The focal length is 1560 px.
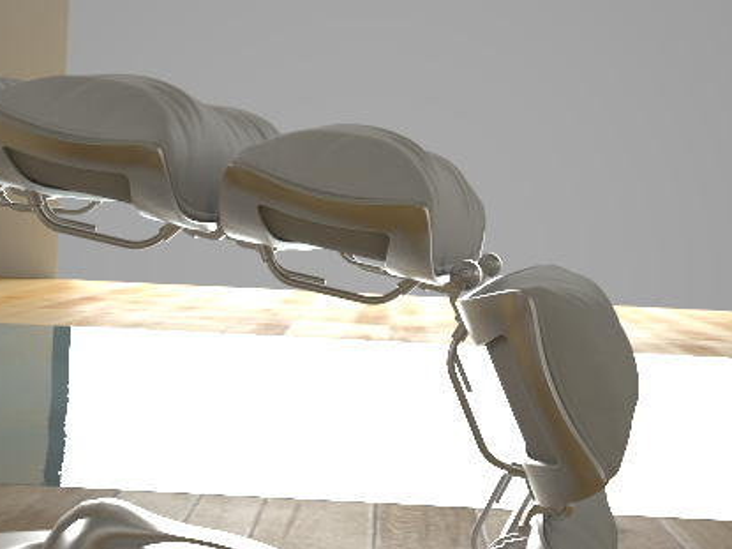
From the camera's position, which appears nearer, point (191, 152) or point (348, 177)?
point (348, 177)

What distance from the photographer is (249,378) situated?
316 cm

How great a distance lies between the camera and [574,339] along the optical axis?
0.89 meters

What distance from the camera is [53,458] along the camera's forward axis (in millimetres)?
2071

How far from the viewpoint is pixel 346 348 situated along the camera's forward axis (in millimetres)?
3989

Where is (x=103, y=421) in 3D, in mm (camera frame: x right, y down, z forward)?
(-409, 227, 2446)

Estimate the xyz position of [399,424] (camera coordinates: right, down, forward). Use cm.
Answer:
(5, 24, 257)

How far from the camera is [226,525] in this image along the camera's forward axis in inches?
66.4

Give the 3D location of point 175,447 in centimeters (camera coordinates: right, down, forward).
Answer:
(-27, 24, 221)

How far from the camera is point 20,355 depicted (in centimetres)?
341

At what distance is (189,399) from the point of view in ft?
9.08

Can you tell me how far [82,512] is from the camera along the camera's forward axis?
1.19 m

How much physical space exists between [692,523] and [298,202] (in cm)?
107

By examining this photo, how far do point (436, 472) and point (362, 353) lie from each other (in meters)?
1.76

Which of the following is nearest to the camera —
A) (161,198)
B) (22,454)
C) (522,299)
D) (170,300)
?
(522,299)

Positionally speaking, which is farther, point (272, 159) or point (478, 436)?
point (478, 436)

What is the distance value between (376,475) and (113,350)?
66.9 inches

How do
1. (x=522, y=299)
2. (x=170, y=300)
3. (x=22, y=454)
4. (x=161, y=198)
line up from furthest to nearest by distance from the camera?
(x=170, y=300) > (x=22, y=454) > (x=161, y=198) > (x=522, y=299)

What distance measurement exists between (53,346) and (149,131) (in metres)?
2.82

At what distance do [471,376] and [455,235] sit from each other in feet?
7.64

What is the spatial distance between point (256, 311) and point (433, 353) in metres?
1.47

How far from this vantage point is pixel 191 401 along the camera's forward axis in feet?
9.00

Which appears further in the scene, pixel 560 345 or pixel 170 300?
pixel 170 300
